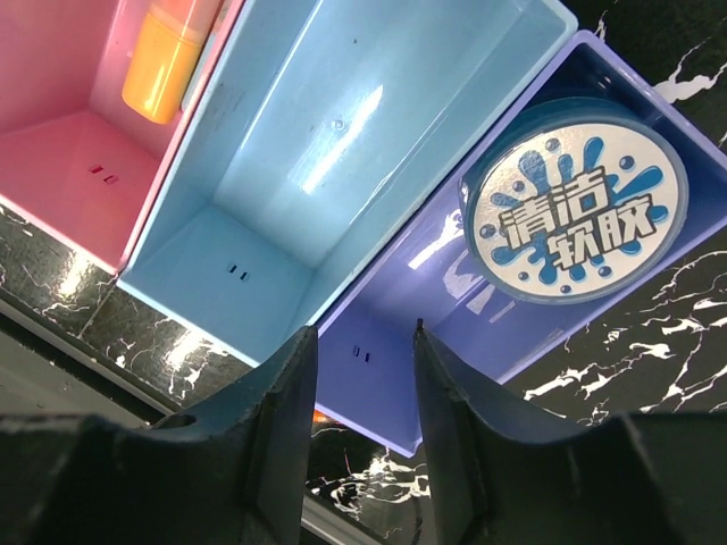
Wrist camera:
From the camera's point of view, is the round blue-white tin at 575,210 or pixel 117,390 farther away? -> pixel 117,390
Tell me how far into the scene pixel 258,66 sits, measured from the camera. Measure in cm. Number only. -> 16.0
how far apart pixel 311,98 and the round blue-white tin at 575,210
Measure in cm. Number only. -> 12.3
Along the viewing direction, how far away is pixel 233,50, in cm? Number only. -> 12.7
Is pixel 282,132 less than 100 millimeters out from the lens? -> No
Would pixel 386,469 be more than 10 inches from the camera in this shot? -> Yes
